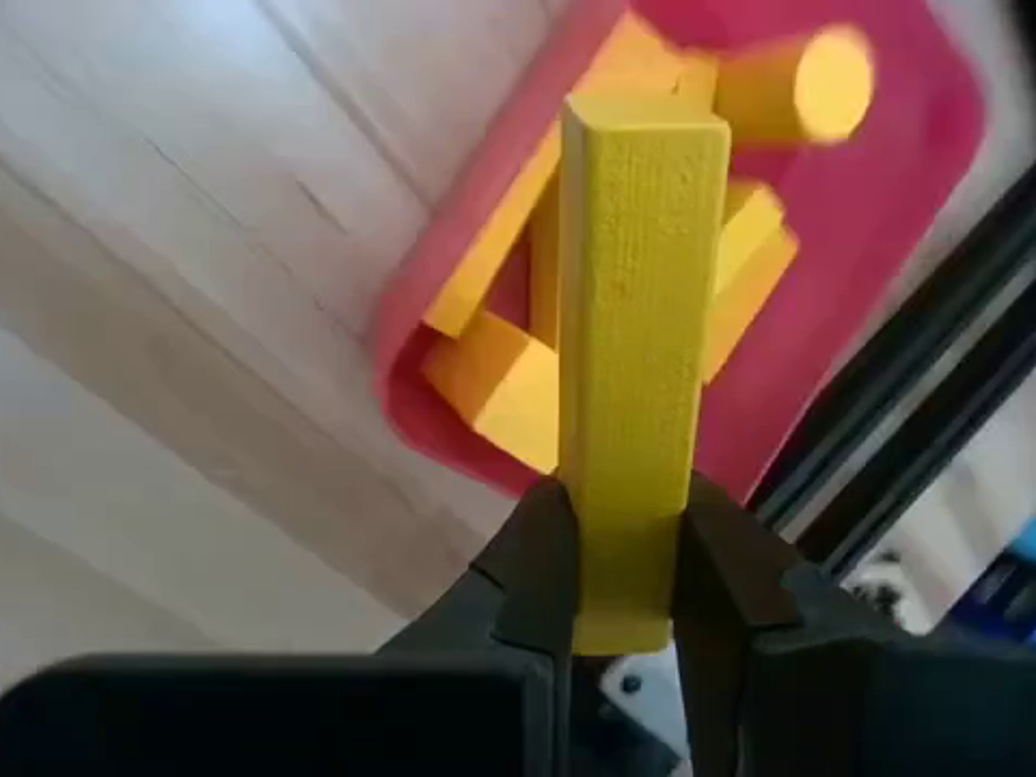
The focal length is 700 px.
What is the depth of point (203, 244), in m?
0.20
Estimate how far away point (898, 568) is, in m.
0.38
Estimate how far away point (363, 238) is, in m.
0.22
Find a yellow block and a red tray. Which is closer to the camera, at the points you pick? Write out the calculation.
Yellow block: pixel (488, 367), depth: about 19.7 cm
Red tray: pixel (868, 186), depth: about 25.1 cm
Depths: 19.7 < 25.1
Closer to the camera: yellow block
